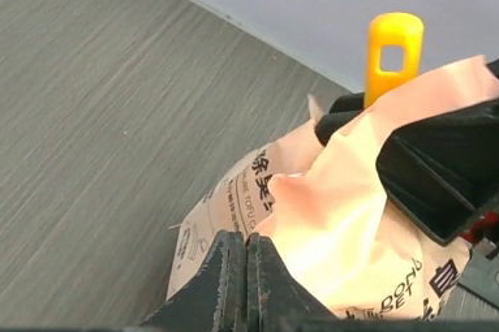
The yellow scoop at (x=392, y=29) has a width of 2 centimetres.
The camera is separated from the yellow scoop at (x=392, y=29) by 22 centimetres.
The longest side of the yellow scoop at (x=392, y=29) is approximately 3 centimetres.
